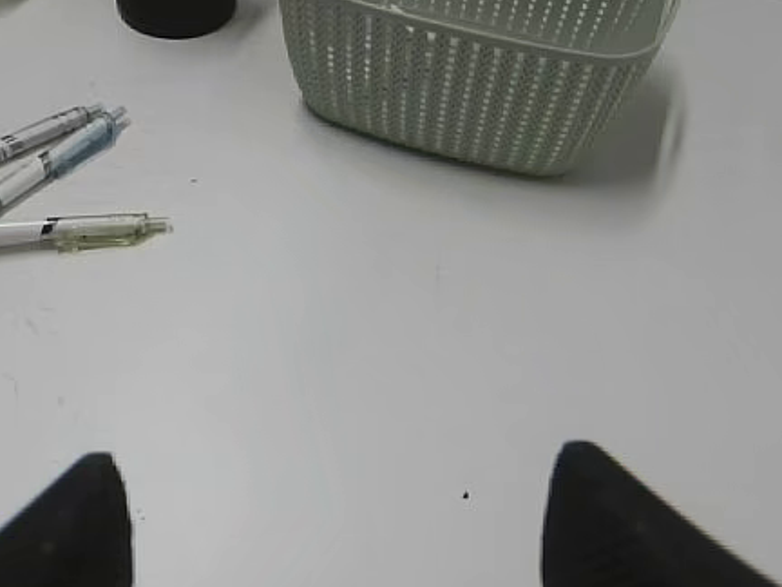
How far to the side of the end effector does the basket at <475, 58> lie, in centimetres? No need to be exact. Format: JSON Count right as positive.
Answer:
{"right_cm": 7}
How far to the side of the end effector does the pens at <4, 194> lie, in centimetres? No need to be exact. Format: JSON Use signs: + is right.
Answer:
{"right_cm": -17}
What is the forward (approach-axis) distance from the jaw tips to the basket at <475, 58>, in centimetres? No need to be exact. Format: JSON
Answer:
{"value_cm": 35}
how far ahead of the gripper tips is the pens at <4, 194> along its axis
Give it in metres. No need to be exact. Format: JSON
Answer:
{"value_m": 0.35}
